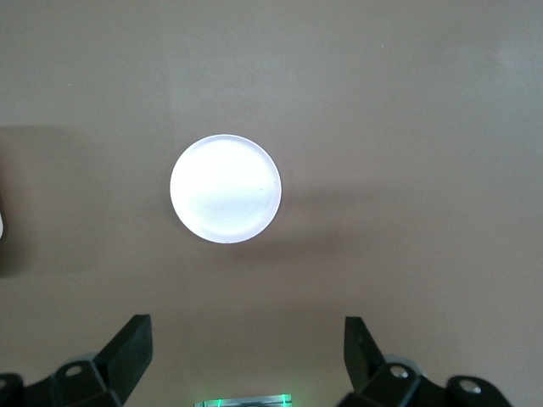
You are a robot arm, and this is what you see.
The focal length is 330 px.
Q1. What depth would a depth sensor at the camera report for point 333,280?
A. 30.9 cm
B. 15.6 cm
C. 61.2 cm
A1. C

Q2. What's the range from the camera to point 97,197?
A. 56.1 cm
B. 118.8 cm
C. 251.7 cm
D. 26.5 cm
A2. A

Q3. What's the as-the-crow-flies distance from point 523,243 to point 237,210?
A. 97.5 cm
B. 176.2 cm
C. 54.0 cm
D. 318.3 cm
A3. C

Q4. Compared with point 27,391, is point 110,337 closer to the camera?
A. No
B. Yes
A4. A

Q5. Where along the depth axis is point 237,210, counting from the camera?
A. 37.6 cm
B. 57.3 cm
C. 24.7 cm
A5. B

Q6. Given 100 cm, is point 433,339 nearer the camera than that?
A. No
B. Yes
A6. B

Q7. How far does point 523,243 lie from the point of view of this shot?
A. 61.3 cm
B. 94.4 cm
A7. A

